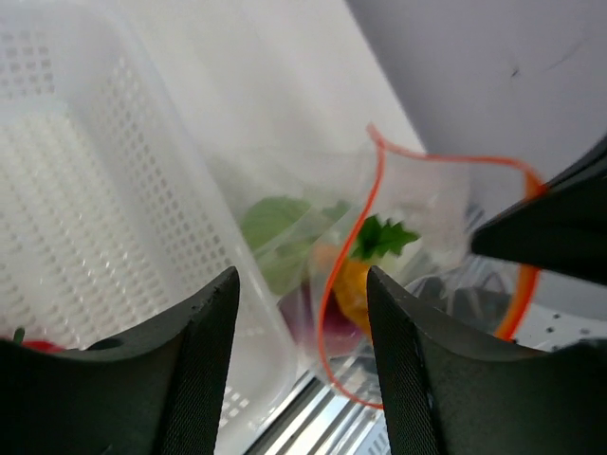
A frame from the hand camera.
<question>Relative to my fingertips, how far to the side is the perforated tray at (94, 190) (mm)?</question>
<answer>Left: 183 millimetres.</answer>
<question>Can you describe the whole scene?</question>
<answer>A white plastic basket with small holes fills the left side, with a bit of something red and green at its lower edge. To its right is a see-through bag with an orange rim, holding green, orange and dark reddish items. Black gripper fingers reach in from the bottom and right, and the background is pale and grey and out of focus.</answer>
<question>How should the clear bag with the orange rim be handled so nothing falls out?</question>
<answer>Gently, with the opening facing up</answer>
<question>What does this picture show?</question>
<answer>A close view of dark gripper fingers near a clear, orange-rimmed bag holding colorful items, beside a white perforated basket.</answer>
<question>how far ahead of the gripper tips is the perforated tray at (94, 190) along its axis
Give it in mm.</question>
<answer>Approx. 150 millimetres.</answer>
